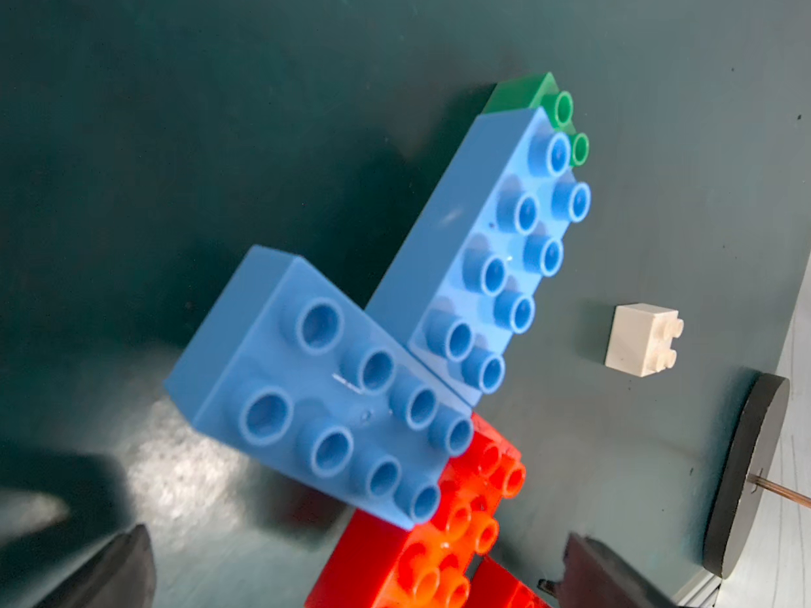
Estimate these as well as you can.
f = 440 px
Question: Were both items moved onto the same ray from the camera without changing their distances, which would be the occluded one, the blue brick located at column 293, row 380 or the small white brick located at column 647, row 325?
Answer: The small white brick.

Question: Passing an item from the spot of the small white brick located at column 647, row 325 to the spot of the blue brick located at column 293, row 380, which image direction does it move: left or right?
Answer: Left.

Question: If a tape measure were stretched from the small white brick located at column 647, row 325 to the blue brick located at column 293, row 380, which way would it unroll in the image, right or left?
Answer: Left.

